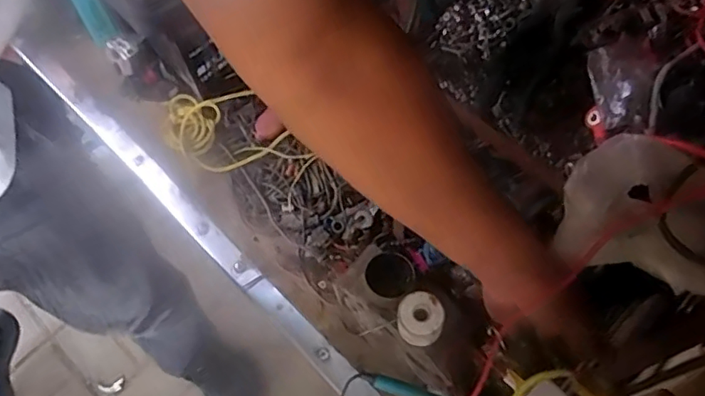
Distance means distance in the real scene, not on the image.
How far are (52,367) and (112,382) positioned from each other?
5.57 inches

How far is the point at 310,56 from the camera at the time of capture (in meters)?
0.30

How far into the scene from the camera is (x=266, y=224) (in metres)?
0.97

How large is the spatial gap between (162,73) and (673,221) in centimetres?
95.6

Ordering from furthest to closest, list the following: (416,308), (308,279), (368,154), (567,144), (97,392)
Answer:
(97,392) → (308,279) → (416,308) → (567,144) → (368,154)

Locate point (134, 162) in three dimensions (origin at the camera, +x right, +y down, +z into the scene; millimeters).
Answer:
(-396, -66, 1034)

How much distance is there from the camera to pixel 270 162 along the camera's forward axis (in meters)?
1.01

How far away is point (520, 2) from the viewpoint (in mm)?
560

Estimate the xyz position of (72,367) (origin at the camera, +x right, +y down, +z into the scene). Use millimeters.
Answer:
(-579, 349, 1172)

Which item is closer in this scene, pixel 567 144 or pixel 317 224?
pixel 567 144

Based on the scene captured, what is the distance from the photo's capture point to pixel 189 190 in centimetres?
100.8

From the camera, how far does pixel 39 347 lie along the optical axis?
1.21 metres

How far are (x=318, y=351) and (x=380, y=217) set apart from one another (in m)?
0.23

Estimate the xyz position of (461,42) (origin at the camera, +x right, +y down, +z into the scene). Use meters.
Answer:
(0.107, -0.153, 0.558)

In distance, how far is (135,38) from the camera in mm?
1077

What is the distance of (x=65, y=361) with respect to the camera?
118.8cm

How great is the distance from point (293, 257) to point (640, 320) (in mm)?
518

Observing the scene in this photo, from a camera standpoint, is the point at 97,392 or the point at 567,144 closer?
the point at 567,144

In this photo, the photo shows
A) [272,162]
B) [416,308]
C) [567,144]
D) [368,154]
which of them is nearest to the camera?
[368,154]

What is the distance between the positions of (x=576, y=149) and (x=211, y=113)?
73.8cm

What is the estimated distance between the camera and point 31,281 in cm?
60.3

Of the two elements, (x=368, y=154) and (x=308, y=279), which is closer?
(x=368, y=154)

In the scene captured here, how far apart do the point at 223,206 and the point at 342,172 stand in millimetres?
649
